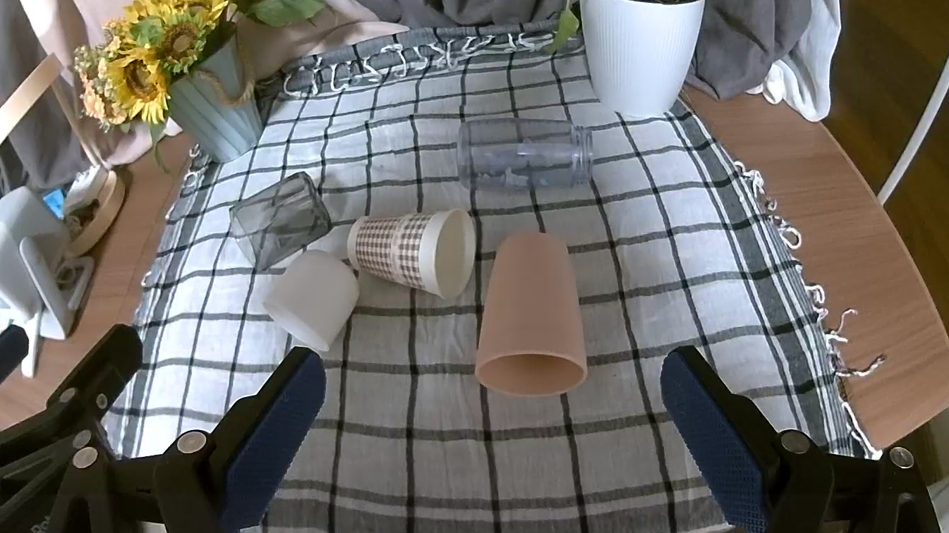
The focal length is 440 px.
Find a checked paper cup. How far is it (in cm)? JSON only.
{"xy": [416, 250], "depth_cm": 32.1}
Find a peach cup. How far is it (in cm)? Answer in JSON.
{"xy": [533, 316], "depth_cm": 27.1}
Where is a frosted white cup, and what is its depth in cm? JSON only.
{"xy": [314, 298], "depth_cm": 31.1}
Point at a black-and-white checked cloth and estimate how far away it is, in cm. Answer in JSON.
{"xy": [557, 464], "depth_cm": 26.6}
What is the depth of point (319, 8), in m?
0.479
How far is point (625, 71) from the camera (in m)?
0.435
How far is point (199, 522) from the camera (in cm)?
4.5
